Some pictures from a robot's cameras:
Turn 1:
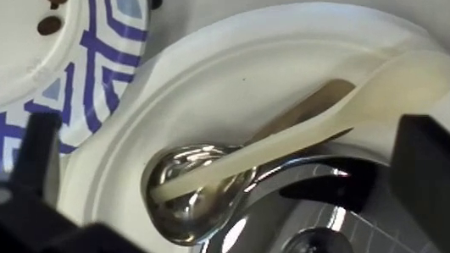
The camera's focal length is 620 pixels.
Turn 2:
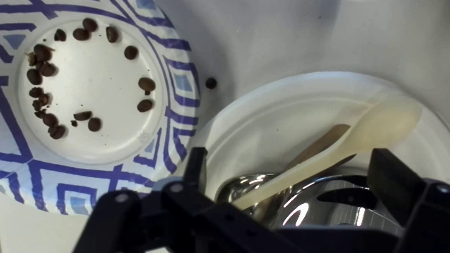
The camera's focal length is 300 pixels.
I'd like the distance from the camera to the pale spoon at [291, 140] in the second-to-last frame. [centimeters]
About 29.9 centimetres from the camera.
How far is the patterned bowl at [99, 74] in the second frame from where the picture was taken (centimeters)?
That's 20.6 centimetres.
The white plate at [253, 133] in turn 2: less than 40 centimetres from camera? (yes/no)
Yes.
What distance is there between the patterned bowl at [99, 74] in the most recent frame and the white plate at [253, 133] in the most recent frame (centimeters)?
The distance is about 11.2 centimetres.
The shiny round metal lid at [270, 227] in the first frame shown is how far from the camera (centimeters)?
Close to 31.3 centimetres.
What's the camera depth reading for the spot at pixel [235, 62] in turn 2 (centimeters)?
Approximately 20.7 centimetres.
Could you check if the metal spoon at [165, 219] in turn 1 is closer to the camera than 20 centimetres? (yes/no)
No.
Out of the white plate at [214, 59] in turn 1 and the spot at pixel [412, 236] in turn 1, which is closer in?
The white plate at [214, 59] in turn 1 is closer to the camera.
